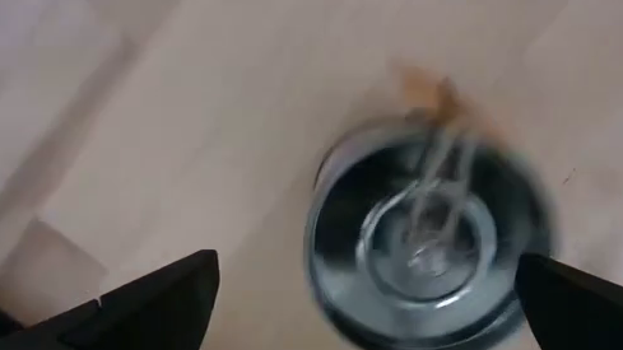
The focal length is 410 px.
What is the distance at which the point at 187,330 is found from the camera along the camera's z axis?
0.294ft

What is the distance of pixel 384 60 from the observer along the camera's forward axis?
0.204 metres

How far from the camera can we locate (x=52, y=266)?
0.729ft

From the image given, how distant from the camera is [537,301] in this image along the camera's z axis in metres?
0.094

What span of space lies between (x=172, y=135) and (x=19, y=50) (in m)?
0.082

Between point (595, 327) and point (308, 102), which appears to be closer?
point (595, 327)

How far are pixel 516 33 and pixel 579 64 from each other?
36 millimetres

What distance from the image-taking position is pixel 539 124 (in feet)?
0.679

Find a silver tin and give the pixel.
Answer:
(433, 239)

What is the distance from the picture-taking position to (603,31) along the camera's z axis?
0.200 meters

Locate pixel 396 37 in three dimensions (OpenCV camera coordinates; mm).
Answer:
(42, -67, 203)

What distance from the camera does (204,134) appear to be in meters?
0.211

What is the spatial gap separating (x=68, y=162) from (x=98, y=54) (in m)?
0.057

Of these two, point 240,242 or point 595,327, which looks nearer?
point 595,327

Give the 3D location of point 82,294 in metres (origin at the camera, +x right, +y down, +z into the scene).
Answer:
(-0.124, 0.065, 0.224)

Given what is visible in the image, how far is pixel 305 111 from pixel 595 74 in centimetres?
14.7

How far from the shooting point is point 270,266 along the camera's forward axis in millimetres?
220

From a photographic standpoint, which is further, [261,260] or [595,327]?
[261,260]
